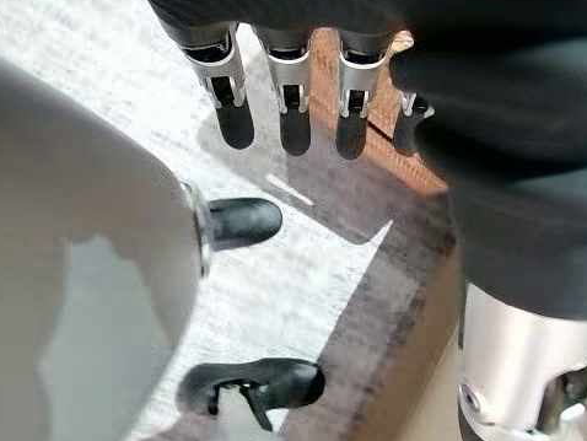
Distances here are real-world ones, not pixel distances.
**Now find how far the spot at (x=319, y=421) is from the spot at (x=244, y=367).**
roughly 14.2 cm

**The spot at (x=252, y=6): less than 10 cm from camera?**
yes

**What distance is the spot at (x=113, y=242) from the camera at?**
Approximately 14.6 cm.

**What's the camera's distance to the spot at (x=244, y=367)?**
Maybe 55.3 cm.

